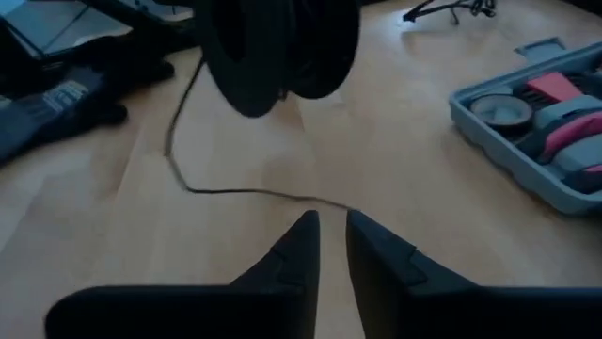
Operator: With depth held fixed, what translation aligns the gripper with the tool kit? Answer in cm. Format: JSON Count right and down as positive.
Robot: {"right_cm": 15.0, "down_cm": -1.8}
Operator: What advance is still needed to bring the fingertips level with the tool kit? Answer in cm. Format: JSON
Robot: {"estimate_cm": 12.1}
